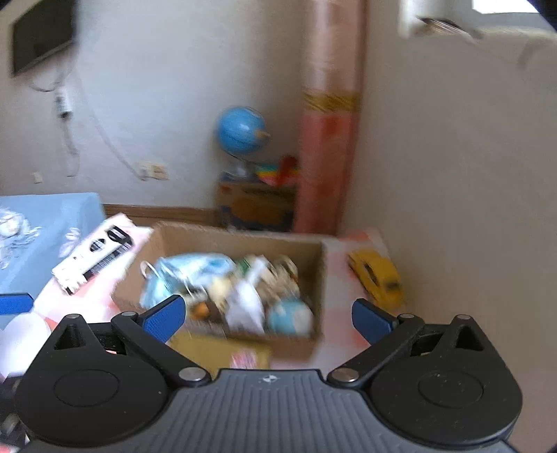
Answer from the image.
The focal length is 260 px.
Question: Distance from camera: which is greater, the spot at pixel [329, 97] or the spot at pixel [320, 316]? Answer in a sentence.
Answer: Of the spot at pixel [329, 97] and the spot at pixel [320, 316], the one farther from the camera is the spot at pixel [329, 97].

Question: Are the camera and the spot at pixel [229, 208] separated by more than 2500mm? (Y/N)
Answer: N

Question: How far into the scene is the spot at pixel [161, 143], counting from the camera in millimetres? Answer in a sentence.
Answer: From the viewpoint of this photo, the spot at pixel [161, 143] is 1146mm away.

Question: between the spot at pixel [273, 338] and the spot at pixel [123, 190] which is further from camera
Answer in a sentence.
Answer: In terms of distance to the camera, between the spot at pixel [273, 338] and the spot at pixel [123, 190] the larger belongs to the spot at pixel [123, 190].

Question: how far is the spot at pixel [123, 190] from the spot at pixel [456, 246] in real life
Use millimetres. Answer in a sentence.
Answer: The distance from the spot at pixel [456, 246] to the spot at pixel [123, 190] is 1564mm.

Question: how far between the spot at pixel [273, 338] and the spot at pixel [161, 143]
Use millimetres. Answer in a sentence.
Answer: distance from the spot at pixel [273, 338] to the spot at pixel [161, 143] is roughly 1216mm

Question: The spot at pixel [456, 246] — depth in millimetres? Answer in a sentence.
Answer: The distance between the camera and the spot at pixel [456, 246] comes out to 221mm.

